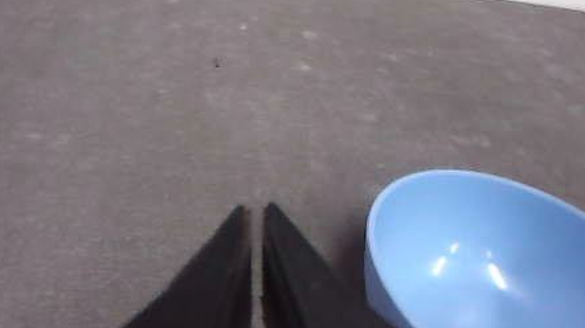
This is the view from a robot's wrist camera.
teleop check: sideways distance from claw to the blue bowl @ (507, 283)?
5.1 inches to the right.
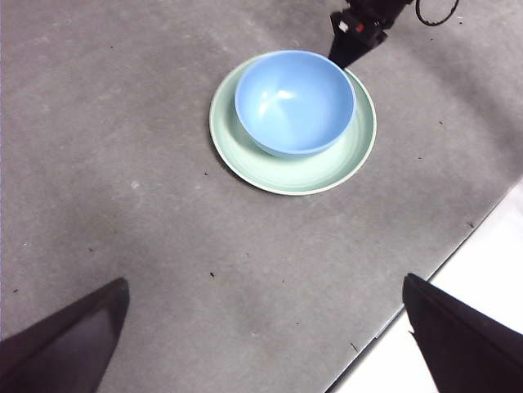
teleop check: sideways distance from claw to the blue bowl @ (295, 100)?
1.4 inches to the right.
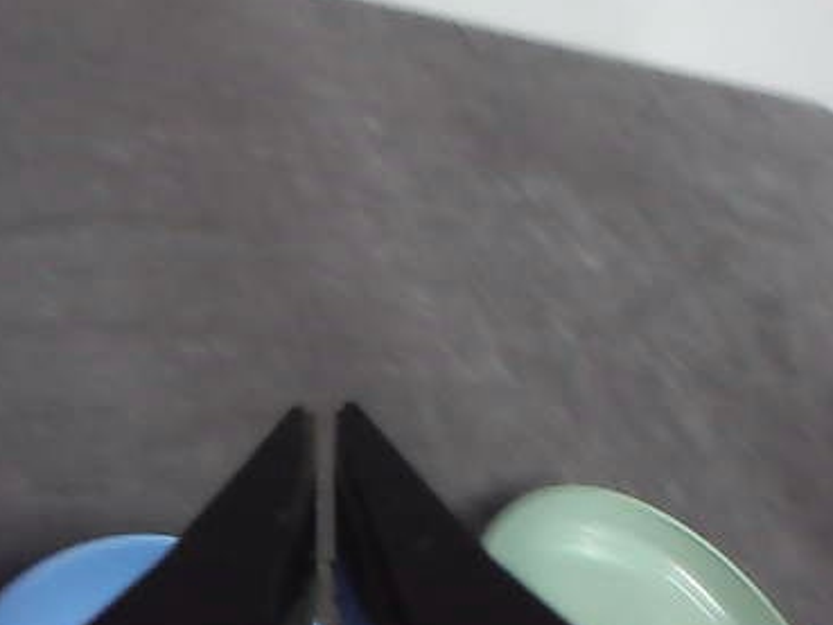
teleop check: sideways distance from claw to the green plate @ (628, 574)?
5.7 inches to the right.
